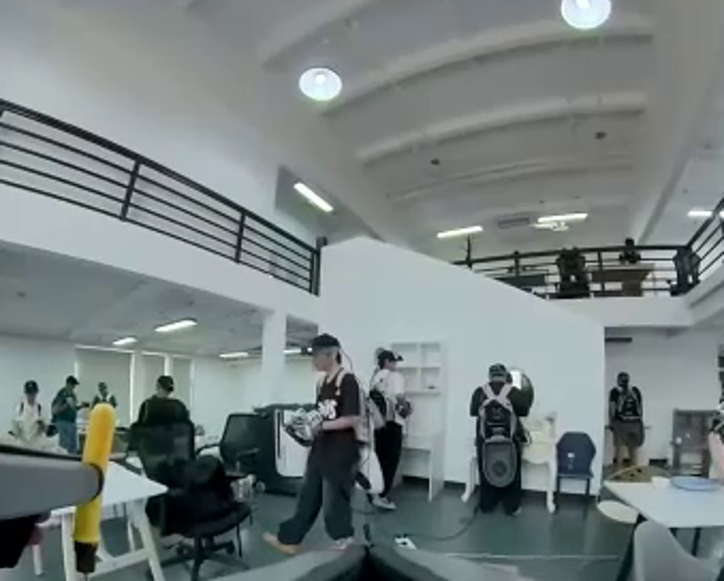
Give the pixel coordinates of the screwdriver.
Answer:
[99, 432]

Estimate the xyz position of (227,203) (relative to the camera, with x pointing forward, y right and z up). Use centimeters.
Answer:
(422.1, -174.9, 119.5)

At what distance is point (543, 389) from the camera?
3.354 meters

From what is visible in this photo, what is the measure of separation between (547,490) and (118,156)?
19.877 ft

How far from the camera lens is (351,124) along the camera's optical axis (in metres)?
6.389

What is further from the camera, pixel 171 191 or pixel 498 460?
pixel 171 191

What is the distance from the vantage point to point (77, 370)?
5931 mm

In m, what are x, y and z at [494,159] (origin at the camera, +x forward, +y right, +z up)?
(6.784, 2.772, 2.922)

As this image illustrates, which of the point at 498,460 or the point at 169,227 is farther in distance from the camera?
the point at 169,227

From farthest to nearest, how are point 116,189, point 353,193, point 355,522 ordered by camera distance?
point 353,193 > point 116,189 > point 355,522

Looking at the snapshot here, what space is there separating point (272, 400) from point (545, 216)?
7766 mm

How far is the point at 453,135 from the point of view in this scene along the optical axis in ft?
20.597

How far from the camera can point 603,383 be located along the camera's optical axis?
3.090 metres

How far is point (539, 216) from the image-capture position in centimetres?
790.6

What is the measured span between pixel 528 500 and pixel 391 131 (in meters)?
6.726

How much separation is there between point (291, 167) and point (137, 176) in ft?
8.926

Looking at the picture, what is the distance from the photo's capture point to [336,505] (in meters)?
1.911

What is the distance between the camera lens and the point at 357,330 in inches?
182.15
